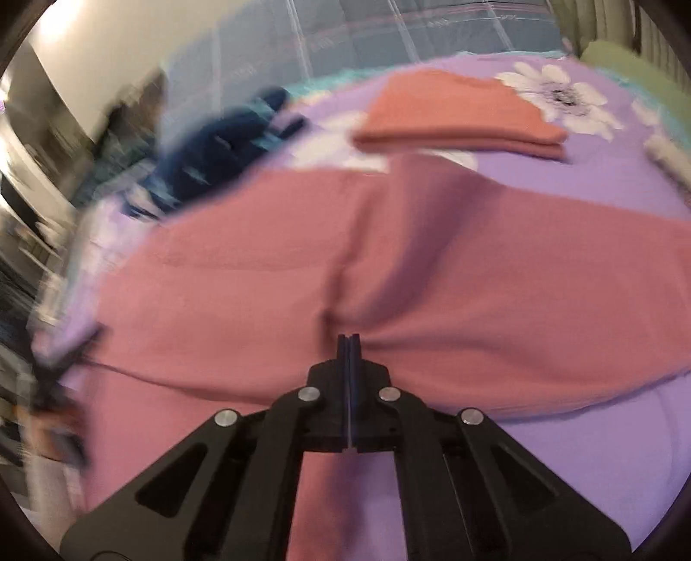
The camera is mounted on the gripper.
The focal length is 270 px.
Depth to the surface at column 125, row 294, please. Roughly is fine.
~25 centimeters
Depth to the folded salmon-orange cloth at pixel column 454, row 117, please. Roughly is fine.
~19 centimeters
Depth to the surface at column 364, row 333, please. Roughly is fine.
~13 centimeters
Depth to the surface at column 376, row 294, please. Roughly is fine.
~13 centimeters
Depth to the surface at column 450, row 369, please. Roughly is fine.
~10 centimeters
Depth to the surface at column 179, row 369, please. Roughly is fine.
~16 centimeters
